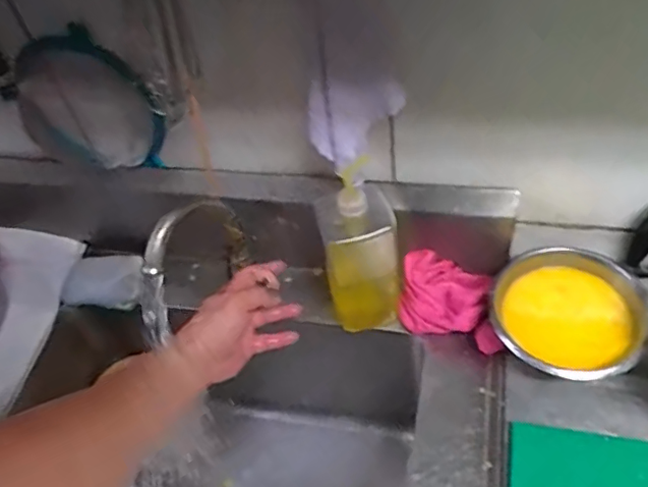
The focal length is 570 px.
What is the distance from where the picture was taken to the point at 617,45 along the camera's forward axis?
0.675 metres

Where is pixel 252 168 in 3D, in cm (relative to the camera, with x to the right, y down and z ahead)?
(-8.9, -9.4, 72.3)

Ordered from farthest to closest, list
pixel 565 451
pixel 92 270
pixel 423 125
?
pixel 92 270, pixel 423 125, pixel 565 451

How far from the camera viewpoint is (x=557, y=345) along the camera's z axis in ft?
2.032

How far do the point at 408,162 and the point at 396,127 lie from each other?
55mm

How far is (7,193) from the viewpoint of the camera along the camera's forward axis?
2.761 ft

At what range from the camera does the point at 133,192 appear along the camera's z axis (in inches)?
31.04

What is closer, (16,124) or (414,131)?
(414,131)

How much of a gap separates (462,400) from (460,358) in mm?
56

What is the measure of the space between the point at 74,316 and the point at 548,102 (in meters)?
0.691

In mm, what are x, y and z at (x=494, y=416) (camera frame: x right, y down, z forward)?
(193, 195, 634)

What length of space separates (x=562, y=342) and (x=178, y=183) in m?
0.504

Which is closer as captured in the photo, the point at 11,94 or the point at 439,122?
the point at 439,122

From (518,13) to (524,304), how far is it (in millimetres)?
329

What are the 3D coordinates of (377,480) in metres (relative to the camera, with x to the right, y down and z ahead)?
(0.087, 0.380, 0.912)

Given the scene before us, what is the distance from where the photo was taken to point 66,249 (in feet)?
2.844

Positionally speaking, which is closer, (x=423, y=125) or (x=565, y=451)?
(x=565, y=451)

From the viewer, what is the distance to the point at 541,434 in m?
0.580

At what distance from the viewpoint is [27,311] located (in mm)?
804

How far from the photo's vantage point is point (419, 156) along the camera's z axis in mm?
670

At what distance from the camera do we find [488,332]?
2.208 ft

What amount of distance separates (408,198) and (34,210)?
54.6 centimetres

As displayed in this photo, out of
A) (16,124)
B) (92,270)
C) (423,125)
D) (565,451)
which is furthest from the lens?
(92,270)
